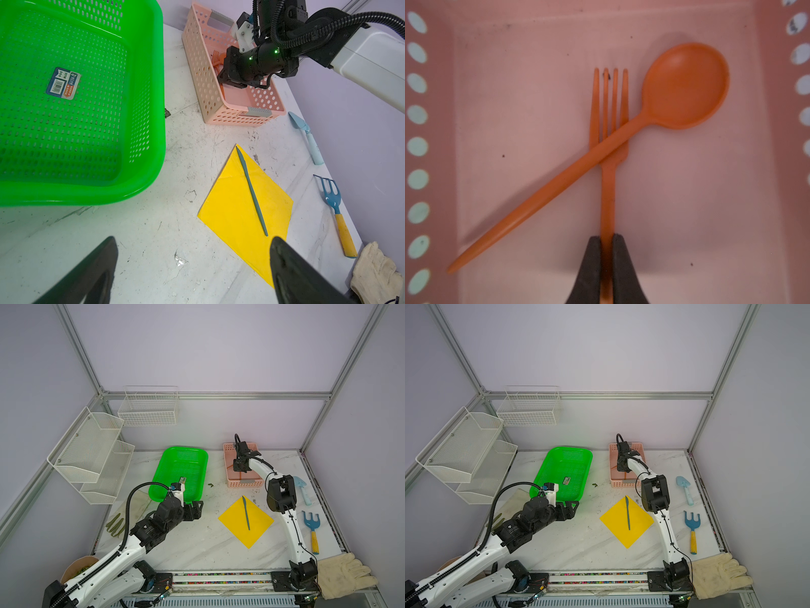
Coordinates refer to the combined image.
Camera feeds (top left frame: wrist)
Question: Is the spot at pixel 157,253 or the spot at pixel 391,200 the nearer one?
Answer: the spot at pixel 157,253

Question: Compare the depth of the spot at pixel 193,294 and the spot at pixel 245,108; which is closer to the camera?
Answer: the spot at pixel 193,294

Question: what depth is the spot at pixel 70,89 at
Answer: approx. 266 millimeters

Question: Please compare the spot at pixel 224,123 and the spot at pixel 299,174 and say which is nearer to the camera.
Answer: the spot at pixel 224,123

Question: How far is the spot at pixel 245,108 to the spot at pixel 157,253?
Answer: approx. 290 millimeters

Question: Determine the distance from the spot at pixel 391,200 to the spot at pixel 224,123.
Answer: approx. 576 millimeters

